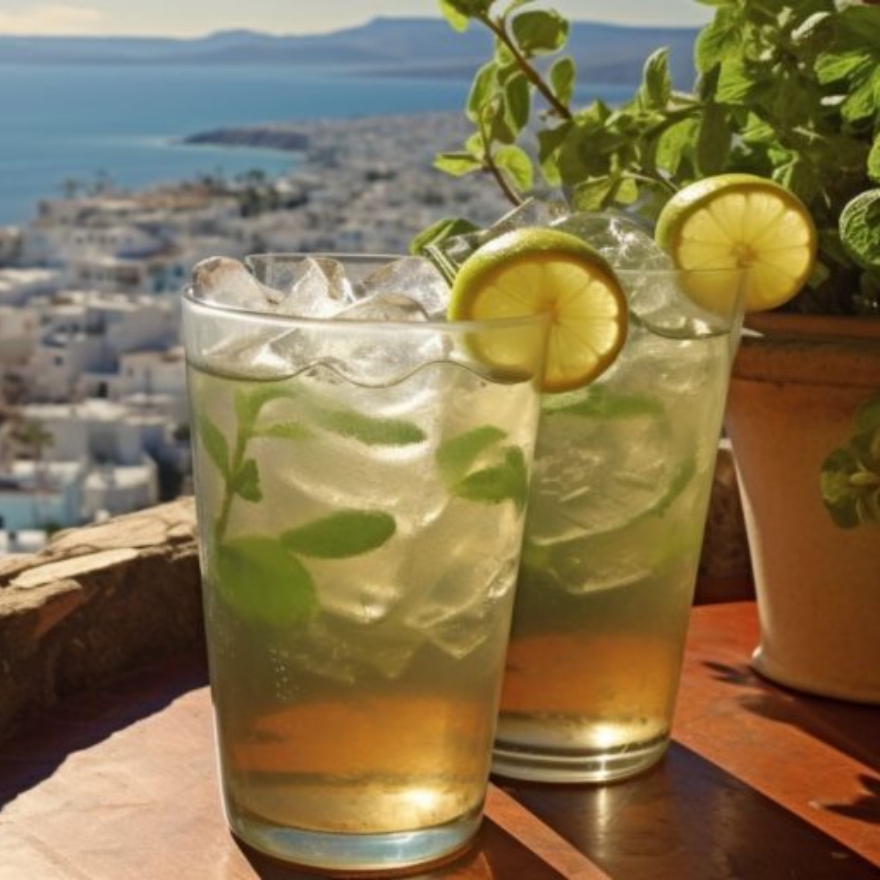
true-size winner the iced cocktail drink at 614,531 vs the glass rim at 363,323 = iced cocktail drink
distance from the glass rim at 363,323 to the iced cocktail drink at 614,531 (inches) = 4.8
